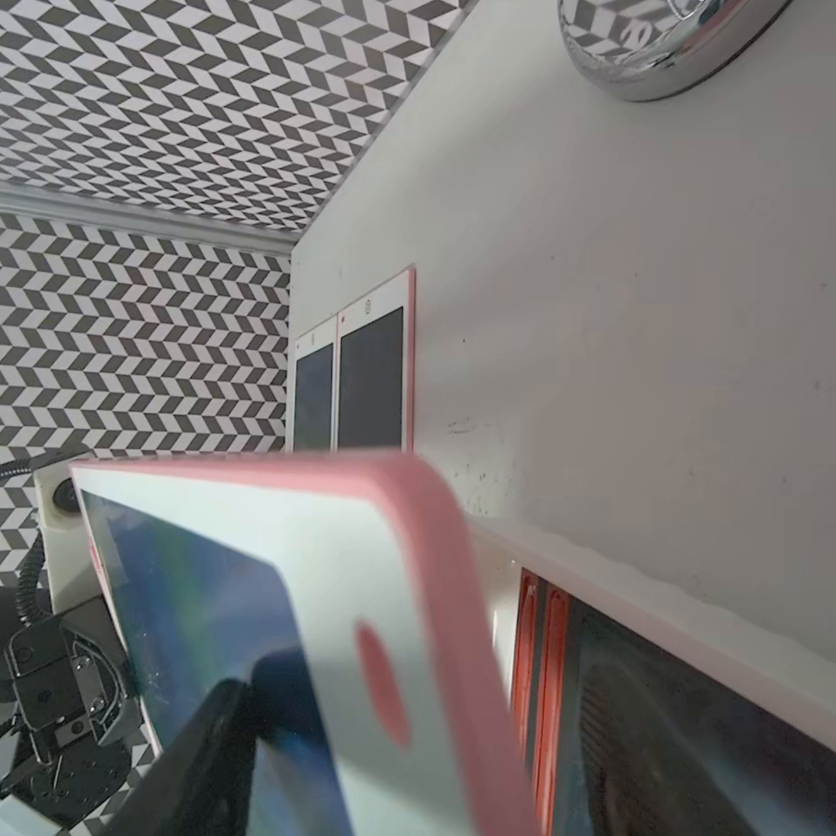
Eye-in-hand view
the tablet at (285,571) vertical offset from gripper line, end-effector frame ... up by 3.1 cm
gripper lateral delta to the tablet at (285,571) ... left by 0.9 cm
